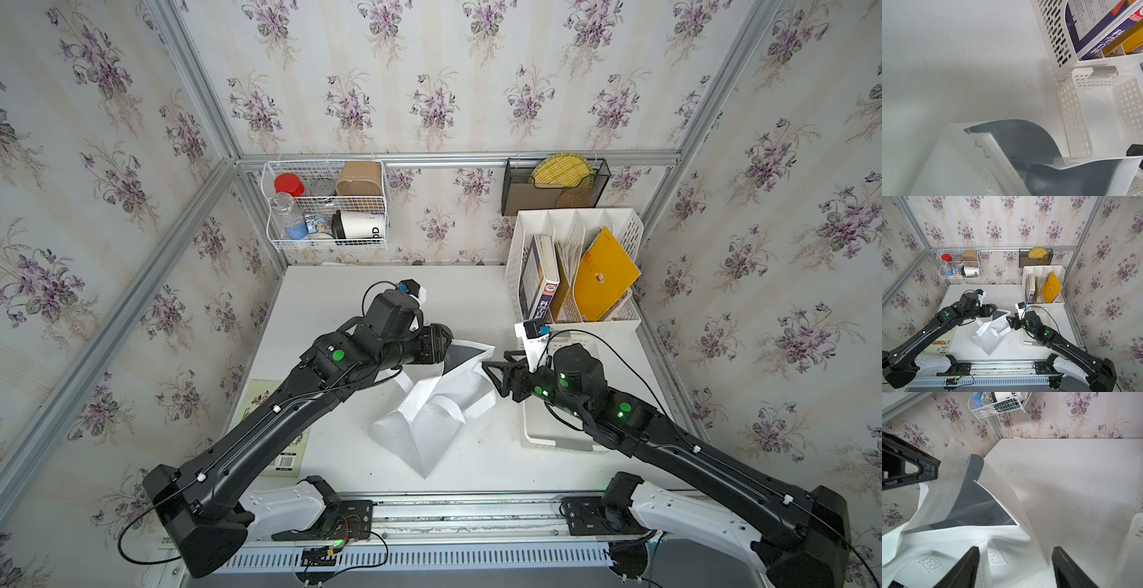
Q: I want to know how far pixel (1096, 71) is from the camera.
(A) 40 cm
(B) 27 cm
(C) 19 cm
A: A
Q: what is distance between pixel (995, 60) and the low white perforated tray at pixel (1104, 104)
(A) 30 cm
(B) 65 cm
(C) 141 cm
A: A
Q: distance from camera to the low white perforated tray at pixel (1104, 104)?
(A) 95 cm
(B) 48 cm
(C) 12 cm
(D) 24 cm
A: B
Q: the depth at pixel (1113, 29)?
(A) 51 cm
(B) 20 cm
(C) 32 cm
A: C
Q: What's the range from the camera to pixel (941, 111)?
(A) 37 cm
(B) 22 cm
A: A
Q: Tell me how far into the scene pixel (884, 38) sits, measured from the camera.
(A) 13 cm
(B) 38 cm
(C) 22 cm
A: B
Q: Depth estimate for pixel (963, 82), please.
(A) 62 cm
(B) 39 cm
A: B
